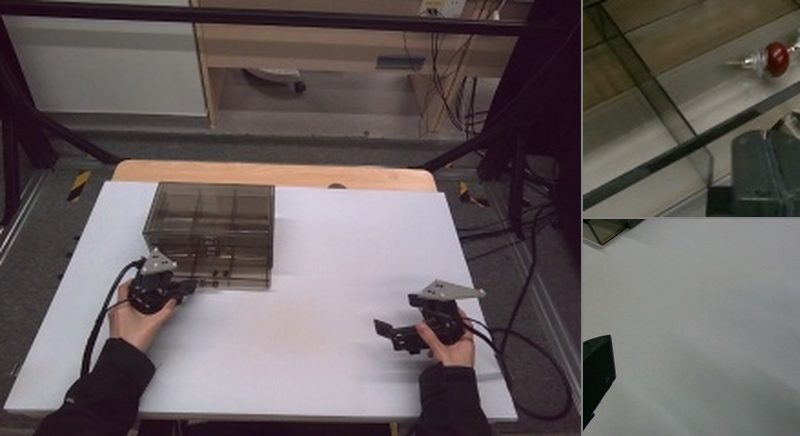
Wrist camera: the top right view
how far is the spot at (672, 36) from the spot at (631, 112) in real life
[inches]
1.4 in
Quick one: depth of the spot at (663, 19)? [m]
0.160 m
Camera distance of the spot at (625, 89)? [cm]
14.0 cm
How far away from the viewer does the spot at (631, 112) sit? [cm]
13.5 cm
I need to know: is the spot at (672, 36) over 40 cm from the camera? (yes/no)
no
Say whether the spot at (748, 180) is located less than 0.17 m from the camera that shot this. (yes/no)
yes
